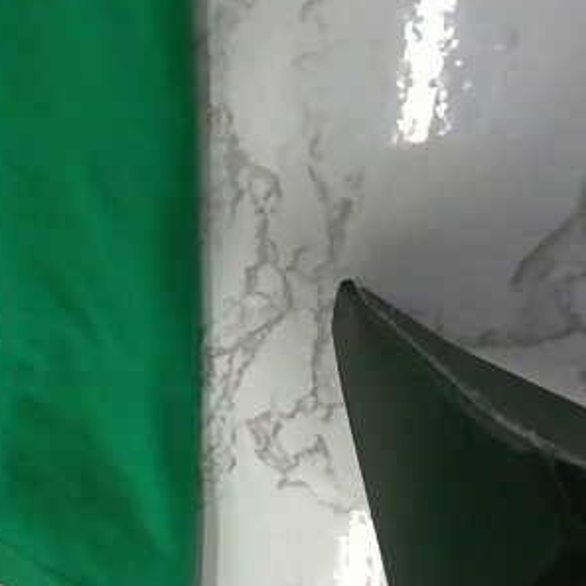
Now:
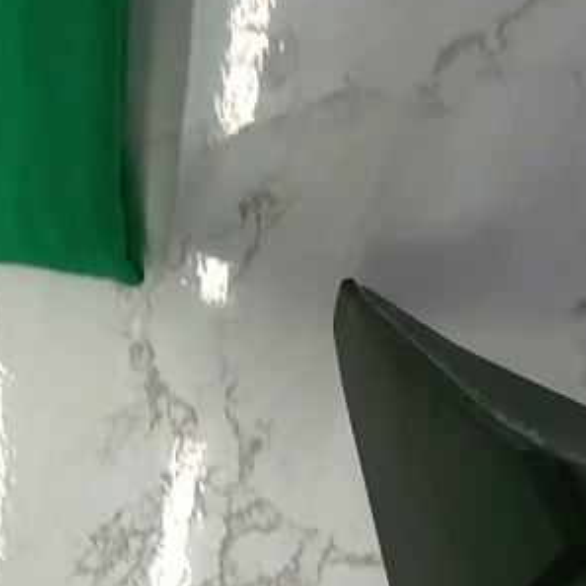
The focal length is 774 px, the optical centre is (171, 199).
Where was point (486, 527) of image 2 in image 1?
on the gripper
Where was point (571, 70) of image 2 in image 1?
out of view
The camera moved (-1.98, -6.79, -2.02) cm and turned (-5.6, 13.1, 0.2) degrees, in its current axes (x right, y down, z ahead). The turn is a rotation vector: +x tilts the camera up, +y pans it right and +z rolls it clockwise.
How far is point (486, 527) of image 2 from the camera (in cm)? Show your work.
Same point in image 1: it moves with the camera, so can't triangulate
Depth by eye ≈ 8.2 cm
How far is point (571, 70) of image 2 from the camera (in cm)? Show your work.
Same point in image 1: out of view, so can't triangulate
Depth by eye ≈ 12.3 cm
